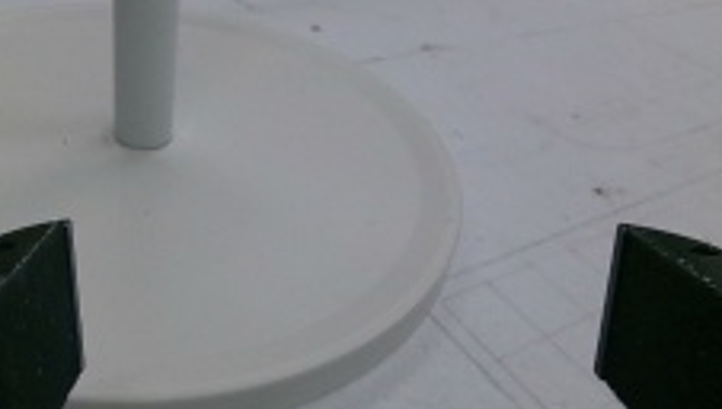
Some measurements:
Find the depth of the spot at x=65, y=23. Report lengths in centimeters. 27.3
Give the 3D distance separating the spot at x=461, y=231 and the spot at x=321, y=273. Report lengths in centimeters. 6.5
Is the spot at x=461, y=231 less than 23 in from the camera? yes
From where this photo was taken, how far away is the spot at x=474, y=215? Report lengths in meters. 0.244
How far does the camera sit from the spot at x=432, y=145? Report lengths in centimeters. 25.4
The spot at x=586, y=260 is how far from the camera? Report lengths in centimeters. 23.7
